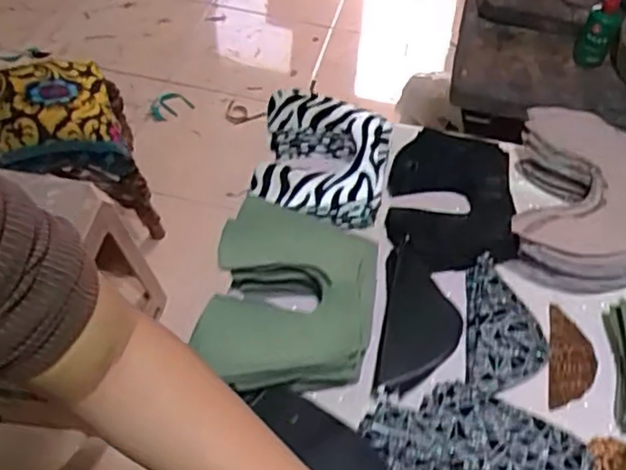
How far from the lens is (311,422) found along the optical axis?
1.759 feet

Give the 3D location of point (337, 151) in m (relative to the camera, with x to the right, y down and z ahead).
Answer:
(0.028, -0.095, 0.745)

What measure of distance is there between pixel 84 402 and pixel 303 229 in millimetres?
304

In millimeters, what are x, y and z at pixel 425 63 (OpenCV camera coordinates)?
(399, -605, 2308)

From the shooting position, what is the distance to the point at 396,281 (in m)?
0.640

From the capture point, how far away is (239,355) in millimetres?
537

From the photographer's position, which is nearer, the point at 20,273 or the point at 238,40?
the point at 20,273

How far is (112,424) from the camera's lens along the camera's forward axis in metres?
0.376

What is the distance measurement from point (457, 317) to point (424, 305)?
33 mm

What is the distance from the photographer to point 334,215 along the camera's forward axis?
66.6 centimetres

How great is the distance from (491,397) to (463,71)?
50.6 centimetres

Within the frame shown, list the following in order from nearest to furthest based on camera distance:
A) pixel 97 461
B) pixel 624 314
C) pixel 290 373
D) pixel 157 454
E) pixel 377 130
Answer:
pixel 157 454 → pixel 290 373 → pixel 624 314 → pixel 377 130 → pixel 97 461

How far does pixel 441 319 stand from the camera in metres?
0.617

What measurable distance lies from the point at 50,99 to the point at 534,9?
36.29 inches

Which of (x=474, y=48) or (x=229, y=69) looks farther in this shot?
(x=229, y=69)

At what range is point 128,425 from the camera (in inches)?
14.70

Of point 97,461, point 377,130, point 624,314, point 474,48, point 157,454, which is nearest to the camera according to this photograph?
point 157,454

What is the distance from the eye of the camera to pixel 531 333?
60.4cm

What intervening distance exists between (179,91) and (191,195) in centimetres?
39.6

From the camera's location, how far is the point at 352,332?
1.831 feet

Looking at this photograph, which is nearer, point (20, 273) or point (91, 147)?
point (20, 273)

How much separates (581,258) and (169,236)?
1.221 metres

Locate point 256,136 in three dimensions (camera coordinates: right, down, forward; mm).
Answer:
(-150, -266, 1782)
